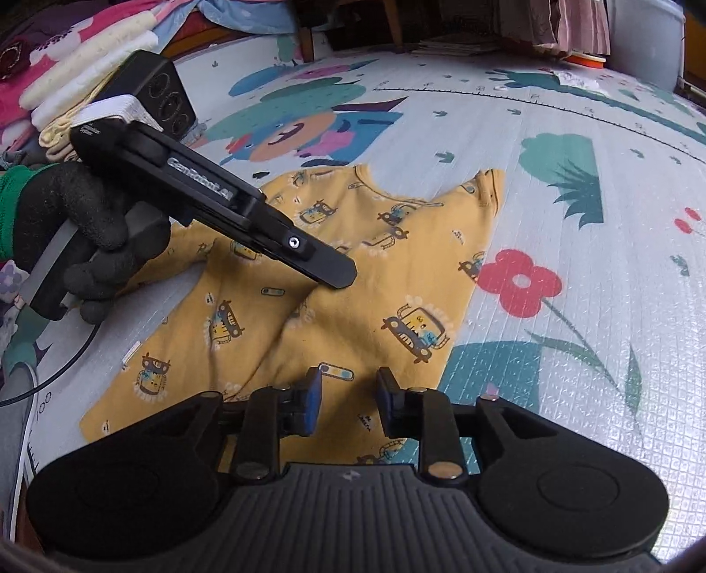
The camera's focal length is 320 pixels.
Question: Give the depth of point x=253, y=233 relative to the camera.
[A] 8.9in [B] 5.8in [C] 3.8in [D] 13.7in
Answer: [B]

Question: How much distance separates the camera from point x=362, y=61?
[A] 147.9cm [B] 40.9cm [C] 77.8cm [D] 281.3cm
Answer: [C]

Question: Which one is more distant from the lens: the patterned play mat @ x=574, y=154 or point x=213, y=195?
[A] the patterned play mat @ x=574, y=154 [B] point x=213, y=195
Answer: [A]

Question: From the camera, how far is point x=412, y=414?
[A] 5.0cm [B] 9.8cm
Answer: [B]

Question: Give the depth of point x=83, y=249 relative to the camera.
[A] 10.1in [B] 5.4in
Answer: [B]

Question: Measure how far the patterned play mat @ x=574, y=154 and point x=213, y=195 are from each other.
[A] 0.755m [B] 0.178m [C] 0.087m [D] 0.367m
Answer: [D]

